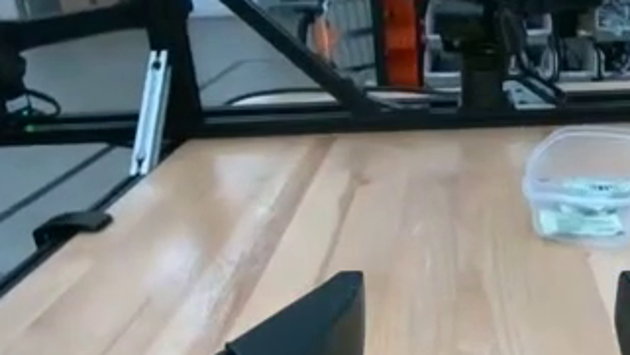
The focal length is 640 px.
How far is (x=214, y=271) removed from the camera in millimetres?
488

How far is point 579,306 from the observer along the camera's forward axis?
1.236ft

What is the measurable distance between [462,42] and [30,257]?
471 mm

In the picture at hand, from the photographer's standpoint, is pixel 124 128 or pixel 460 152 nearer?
pixel 460 152

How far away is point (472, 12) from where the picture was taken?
670 millimetres

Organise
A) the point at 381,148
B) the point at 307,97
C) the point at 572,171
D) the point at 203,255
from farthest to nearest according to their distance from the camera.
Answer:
the point at 307,97 > the point at 381,148 > the point at 572,171 > the point at 203,255

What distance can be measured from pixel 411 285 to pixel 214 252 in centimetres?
16.6

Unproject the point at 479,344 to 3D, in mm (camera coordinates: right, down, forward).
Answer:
(97, 98, 359)

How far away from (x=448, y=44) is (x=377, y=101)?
0.349 ft

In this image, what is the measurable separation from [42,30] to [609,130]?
2.265 feet

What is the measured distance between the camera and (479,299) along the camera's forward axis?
1.316 ft

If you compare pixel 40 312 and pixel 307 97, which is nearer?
pixel 40 312

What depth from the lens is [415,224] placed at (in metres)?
0.52

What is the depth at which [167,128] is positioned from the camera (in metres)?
0.79

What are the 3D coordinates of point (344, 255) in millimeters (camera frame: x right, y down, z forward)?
(24, 59, 482)

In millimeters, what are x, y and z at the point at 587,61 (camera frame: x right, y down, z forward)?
(983, -420, 2160)

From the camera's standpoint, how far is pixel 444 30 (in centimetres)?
69.7

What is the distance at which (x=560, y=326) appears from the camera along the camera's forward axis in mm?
362

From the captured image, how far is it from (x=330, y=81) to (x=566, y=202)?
14.16 inches

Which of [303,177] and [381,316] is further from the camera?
[303,177]

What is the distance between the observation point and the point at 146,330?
1.401 feet

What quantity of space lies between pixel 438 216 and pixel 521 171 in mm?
121

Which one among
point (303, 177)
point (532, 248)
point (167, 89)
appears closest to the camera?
point (532, 248)
